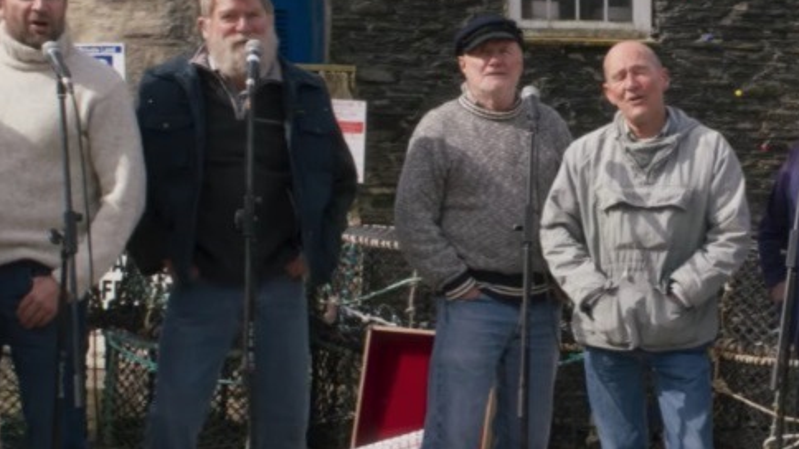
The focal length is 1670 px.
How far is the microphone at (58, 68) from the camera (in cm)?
435.5
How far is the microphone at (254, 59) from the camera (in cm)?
446.1
